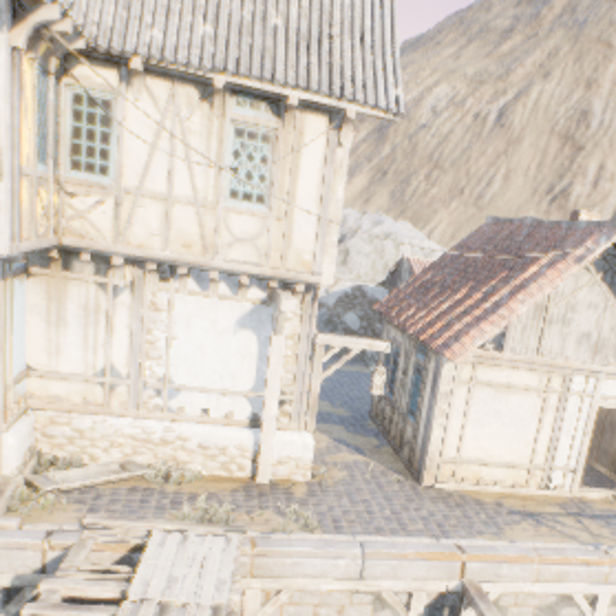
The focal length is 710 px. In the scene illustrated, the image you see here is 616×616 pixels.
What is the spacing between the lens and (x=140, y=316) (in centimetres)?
1387

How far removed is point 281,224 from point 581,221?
6624 millimetres

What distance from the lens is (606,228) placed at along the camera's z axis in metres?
14.1

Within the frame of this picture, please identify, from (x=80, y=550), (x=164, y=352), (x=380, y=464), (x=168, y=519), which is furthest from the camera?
(x=380, y=464)

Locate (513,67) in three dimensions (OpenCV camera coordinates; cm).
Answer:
(2264, -2534, 8070)

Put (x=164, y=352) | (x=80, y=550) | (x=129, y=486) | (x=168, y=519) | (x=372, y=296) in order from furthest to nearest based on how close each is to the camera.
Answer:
(x=372, y=296)
(x=164, y=352)
(x=129, y=486)
(x=168, y=519)
(x=80, y=550)

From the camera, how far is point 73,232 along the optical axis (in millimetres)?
13058

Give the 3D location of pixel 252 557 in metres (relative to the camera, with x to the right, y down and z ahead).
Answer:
(-0.87, 3.85, 10.68)

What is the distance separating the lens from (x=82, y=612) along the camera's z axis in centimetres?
842

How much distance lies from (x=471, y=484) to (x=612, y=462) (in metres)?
4.86

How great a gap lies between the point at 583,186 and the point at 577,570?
179 feet

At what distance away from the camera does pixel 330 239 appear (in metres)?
13.6

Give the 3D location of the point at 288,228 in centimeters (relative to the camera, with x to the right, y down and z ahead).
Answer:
(-26, -129, 1336)

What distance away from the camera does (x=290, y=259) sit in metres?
13.5

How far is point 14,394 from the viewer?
13033mm

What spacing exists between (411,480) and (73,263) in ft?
25.4

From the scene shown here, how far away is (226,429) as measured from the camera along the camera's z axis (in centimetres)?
1413

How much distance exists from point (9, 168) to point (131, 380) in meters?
4.90

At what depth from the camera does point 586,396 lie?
14885 mm

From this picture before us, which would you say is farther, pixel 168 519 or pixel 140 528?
pixel 168 519

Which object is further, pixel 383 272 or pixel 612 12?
pixel 612 12

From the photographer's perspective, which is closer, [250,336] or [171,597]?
[171,597]

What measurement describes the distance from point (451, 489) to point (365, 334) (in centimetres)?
1581
